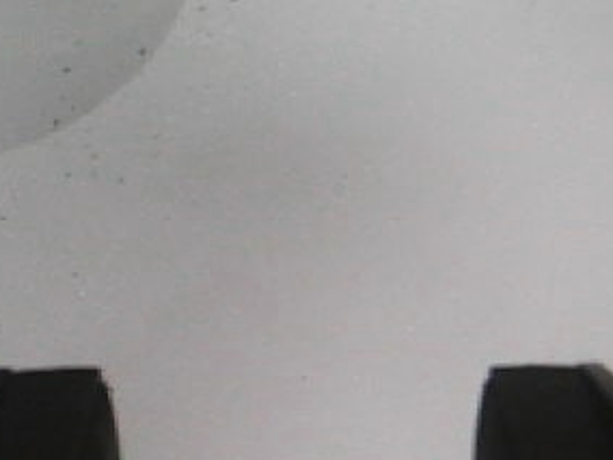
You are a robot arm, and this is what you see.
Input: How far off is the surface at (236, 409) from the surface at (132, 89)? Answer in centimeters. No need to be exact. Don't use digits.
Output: eleven centimetres
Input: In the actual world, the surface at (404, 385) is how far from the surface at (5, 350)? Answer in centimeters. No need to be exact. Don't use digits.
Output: twelve centimetres
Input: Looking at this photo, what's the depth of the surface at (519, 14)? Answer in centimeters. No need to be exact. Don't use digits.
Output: thirty-six centimetres
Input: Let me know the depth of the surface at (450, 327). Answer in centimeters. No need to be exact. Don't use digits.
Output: thirty-four centimetres
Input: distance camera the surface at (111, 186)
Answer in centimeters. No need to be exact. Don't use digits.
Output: thirty-four centimetres
